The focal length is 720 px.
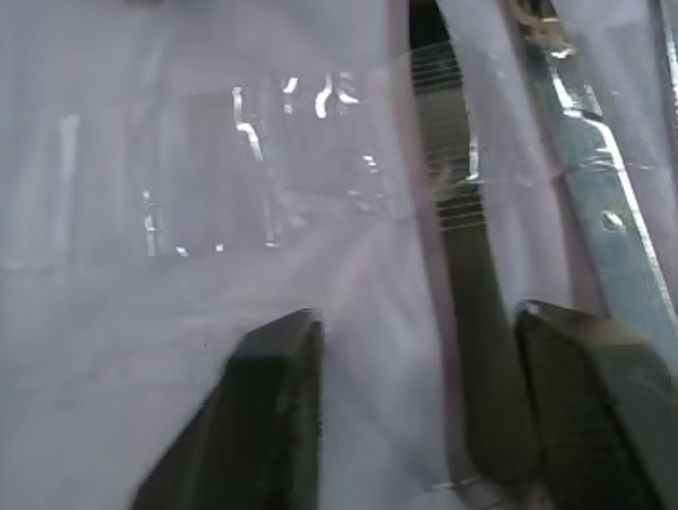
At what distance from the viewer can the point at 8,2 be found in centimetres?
14.4

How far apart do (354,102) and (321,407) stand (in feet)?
0.178

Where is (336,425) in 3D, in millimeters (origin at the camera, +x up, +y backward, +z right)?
(-24, -98, 0)

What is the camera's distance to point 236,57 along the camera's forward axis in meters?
0.134

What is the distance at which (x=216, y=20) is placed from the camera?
14.0 centimetres

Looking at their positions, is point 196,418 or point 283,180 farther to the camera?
point 283,180

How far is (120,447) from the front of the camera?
0.094 meters

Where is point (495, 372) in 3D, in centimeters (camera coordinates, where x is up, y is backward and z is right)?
(-1.6, -9.7, 2.1)

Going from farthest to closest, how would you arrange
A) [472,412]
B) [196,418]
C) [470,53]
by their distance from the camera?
[470,53] > [472,412] > [196,418]

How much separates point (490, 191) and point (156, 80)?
6.6 centimetres

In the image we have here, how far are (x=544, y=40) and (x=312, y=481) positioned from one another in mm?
86

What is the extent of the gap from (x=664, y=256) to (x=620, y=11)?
5.1 cm

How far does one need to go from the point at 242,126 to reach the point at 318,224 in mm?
25

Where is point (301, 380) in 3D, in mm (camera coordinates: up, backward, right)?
(-15, -83, -4)

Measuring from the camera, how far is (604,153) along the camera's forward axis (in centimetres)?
11.1

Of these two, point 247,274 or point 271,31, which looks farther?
point 271,31

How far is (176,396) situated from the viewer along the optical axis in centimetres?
9.6

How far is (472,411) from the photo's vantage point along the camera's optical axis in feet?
0.317

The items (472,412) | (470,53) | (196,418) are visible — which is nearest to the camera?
(196,418)

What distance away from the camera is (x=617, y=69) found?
0.121 metres

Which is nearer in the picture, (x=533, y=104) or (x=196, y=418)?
(x=196, y=418)

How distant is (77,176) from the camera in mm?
117

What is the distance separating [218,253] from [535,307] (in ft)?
0.153
